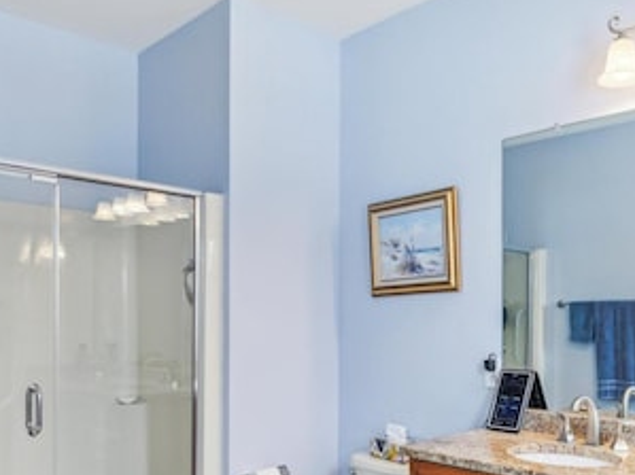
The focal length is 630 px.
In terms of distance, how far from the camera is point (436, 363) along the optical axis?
2.48 m

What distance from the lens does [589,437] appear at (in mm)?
1832

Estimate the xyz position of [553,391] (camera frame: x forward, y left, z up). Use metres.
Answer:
(2.06, -0.82, -0.53)

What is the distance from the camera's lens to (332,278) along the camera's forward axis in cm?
295

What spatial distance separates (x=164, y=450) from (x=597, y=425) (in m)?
1.80

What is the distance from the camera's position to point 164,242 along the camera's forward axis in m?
2.82

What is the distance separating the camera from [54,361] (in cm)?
264

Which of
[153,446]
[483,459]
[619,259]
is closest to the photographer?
[483,459]

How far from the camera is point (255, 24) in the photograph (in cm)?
287

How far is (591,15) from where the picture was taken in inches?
81.3

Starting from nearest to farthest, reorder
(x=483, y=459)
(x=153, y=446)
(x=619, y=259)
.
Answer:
(x=483, y=459)
(x=619, y=259)
(x=153, y=446)

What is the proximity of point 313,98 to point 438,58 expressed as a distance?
638mm

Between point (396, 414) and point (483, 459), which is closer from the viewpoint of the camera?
point (483, 459)

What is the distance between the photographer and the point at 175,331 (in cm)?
275

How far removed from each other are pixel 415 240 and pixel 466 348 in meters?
0.50

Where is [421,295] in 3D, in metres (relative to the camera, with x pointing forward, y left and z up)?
(2.57, -0.43, -0.24)

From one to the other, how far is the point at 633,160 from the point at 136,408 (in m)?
2.22

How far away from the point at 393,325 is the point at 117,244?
120 cm

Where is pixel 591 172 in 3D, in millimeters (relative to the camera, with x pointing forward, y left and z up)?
(2061, -932, 223)

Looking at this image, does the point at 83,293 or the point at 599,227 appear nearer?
the point at 599,227

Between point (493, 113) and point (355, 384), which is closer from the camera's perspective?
point (493, 113)

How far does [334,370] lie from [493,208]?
1093 mm

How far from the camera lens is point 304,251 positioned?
289cm
